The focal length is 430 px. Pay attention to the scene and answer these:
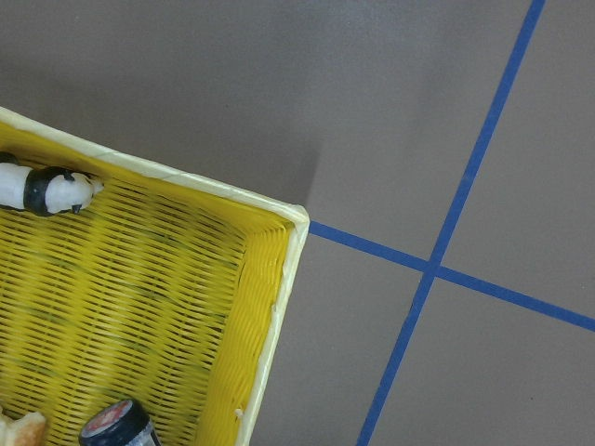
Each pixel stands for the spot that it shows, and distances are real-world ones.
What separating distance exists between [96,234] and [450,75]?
30.7 cm

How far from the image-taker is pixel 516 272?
0.36 meters

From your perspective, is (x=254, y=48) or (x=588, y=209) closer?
(x=254, y=48)

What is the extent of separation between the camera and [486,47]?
34.0 centimetres

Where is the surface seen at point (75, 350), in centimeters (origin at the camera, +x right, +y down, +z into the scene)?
(-17.8, 10.4, 34.4)

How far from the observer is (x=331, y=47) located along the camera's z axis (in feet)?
1.10

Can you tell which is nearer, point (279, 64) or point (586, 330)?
point (279, 64)

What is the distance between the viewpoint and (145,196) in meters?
0.33

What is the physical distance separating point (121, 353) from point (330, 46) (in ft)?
0.98

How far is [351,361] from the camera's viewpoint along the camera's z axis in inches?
14.32

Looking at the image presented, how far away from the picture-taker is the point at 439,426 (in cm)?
37.4

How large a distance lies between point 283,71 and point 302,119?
0.132 feet

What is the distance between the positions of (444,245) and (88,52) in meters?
0.32

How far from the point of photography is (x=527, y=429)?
0.38m

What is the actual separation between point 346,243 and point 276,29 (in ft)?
0.58

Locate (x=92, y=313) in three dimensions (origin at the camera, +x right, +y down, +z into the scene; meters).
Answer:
(-0.164, 0.074, 0.342)

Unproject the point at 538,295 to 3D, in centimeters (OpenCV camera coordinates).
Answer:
(20.5, 6.3, 36.5)

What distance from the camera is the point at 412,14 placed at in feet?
1.10

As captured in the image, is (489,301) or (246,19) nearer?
(246,19)

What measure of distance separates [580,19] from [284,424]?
411 mm

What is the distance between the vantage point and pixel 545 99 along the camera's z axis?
0.35 metres
